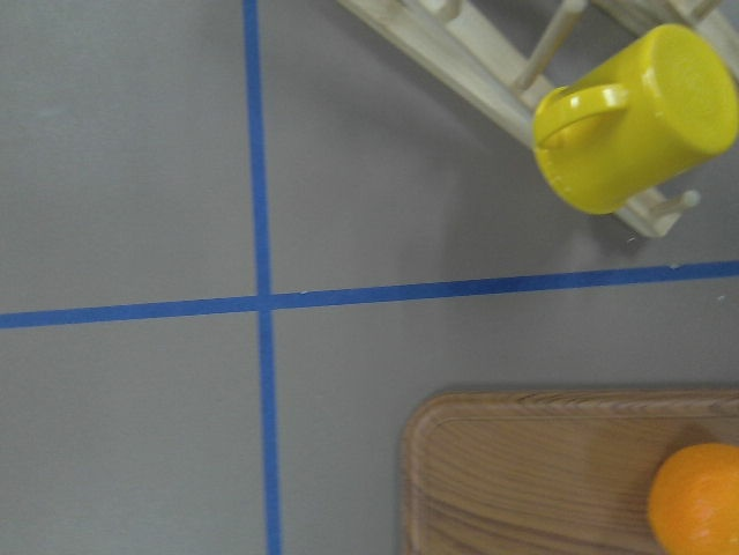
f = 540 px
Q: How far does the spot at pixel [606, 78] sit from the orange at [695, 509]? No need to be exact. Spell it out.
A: two hundred twenty-six millimetres
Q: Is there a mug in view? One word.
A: Yes
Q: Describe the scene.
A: A yellow mug hangs on a pale wooden rack at the upper right, above a grey surface marked with crossing blue lines. At the lower right, a round orange object sits on a brown wooden tray.
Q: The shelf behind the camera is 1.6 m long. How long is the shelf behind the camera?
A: 1.6 m
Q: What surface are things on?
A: A grey surface with blue lines
